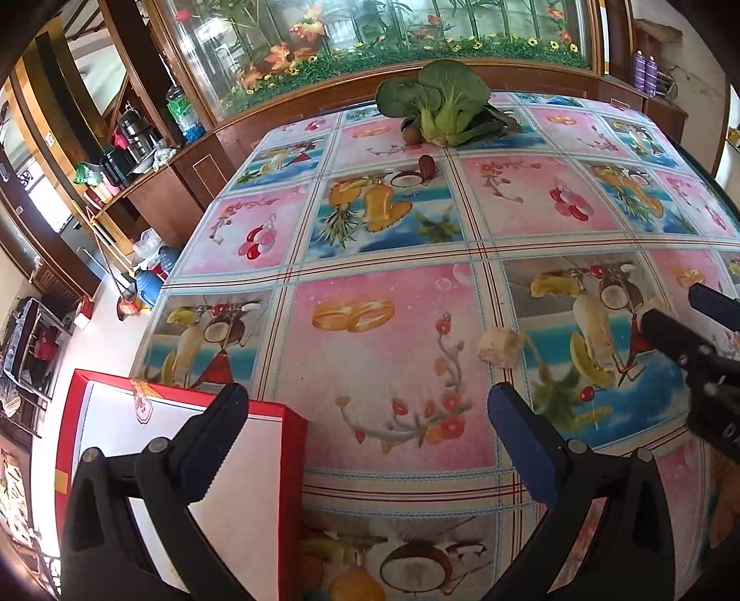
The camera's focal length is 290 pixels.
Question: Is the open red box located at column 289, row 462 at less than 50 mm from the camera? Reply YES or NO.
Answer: NO.

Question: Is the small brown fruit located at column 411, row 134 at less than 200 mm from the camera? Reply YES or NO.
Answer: NO.

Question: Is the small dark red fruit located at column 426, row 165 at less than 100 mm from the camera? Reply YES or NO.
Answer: NO.

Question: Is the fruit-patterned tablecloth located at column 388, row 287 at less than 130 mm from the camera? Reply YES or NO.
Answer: NO.

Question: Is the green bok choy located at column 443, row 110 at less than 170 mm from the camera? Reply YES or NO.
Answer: NO.

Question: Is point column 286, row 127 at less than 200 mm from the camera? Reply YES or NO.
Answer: NO.

